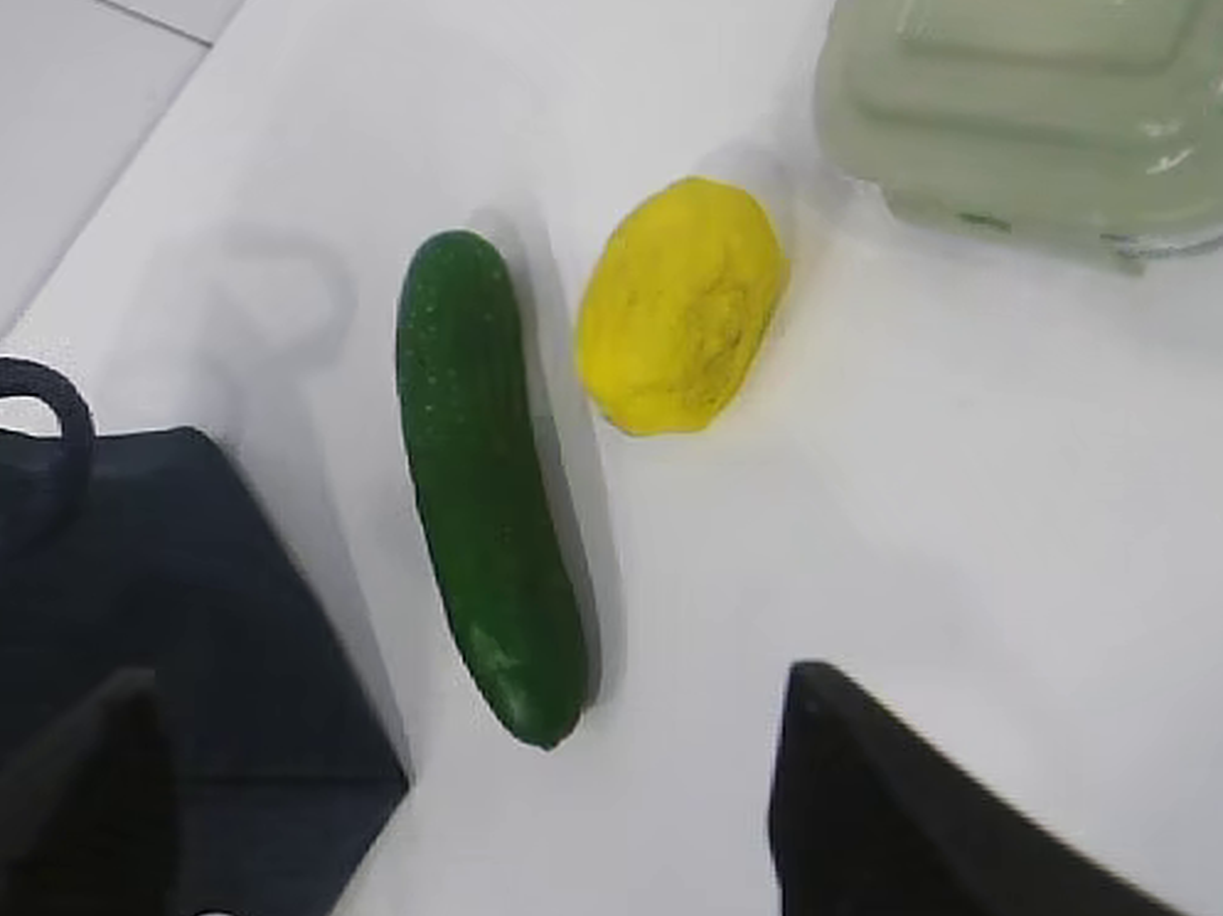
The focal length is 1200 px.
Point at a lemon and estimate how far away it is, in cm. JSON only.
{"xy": [680, 306], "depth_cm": 30.2}
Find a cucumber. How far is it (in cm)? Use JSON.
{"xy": [483, 471], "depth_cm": 35.9}
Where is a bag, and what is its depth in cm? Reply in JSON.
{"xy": [6, 611], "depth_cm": 35.7}
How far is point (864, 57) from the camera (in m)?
0.243
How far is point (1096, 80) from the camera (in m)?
0.206
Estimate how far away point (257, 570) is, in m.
0.450
